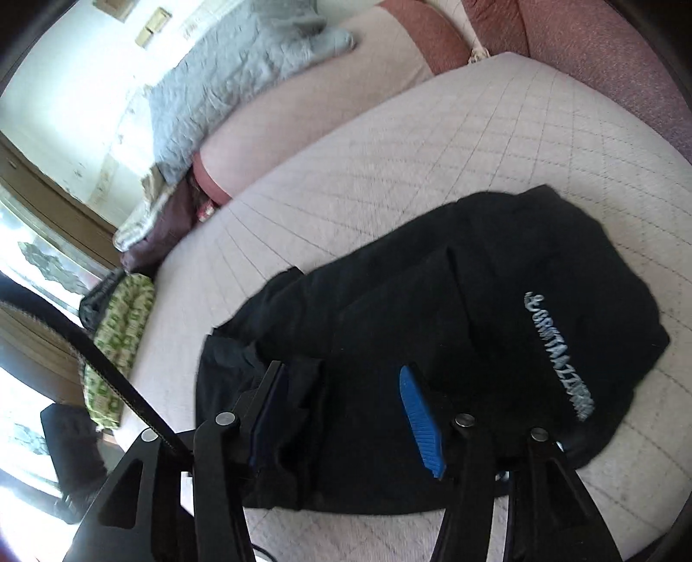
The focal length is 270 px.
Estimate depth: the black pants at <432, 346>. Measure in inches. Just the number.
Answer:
5.6
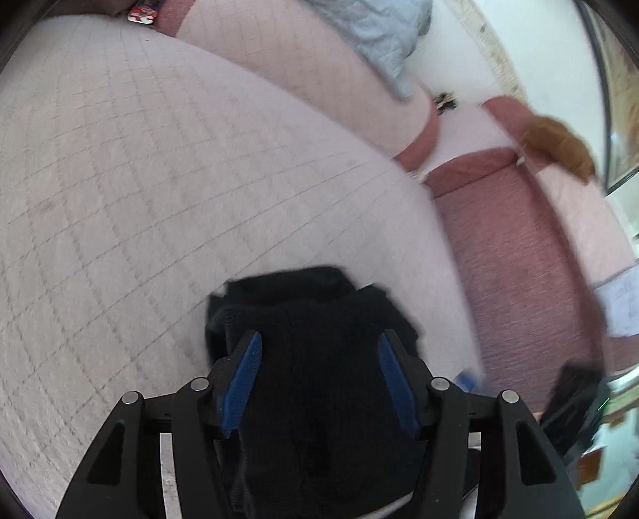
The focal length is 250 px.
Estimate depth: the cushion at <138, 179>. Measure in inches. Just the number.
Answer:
6.5
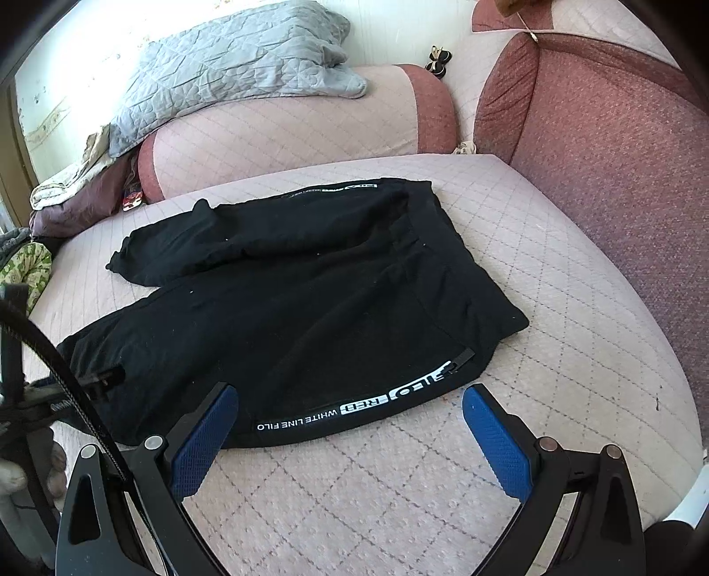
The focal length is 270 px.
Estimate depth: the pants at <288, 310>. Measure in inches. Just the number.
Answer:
9.2
